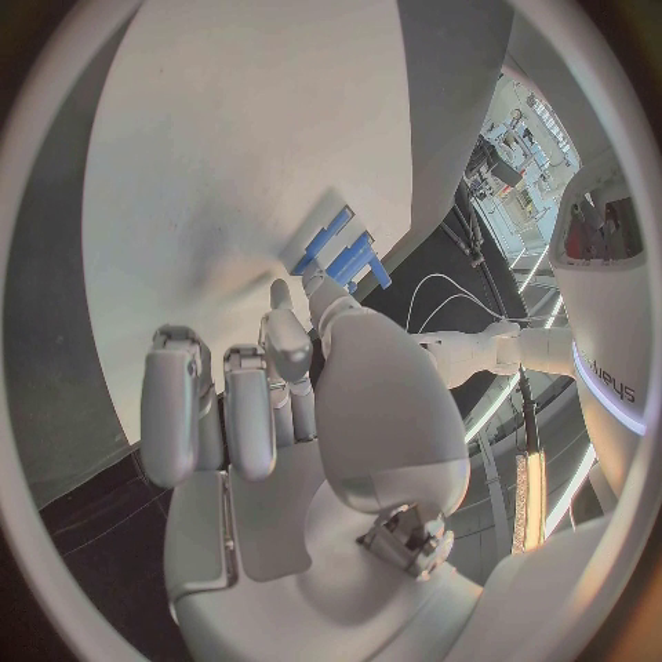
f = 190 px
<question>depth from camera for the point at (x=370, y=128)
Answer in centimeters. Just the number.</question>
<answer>8</answer>
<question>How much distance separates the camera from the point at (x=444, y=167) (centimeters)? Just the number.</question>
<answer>18</answer>
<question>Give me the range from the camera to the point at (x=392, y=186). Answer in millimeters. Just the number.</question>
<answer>140</answer>
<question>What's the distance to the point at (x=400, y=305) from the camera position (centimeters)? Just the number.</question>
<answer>74</answer>
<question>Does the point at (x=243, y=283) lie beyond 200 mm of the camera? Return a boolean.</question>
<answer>False</answer>
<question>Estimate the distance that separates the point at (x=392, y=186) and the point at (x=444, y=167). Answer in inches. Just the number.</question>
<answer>5</answer>
